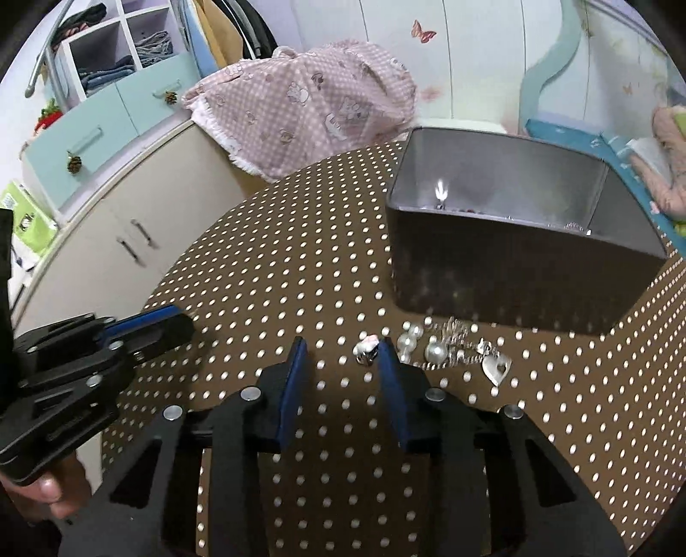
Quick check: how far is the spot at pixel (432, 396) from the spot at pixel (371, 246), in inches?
4.7
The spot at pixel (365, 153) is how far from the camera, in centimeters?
27.7
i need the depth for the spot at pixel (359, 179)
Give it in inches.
9.5
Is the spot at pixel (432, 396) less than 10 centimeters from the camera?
Yes
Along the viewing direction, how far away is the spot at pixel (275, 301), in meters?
0.165
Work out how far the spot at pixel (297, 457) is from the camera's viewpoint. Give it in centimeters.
10.2
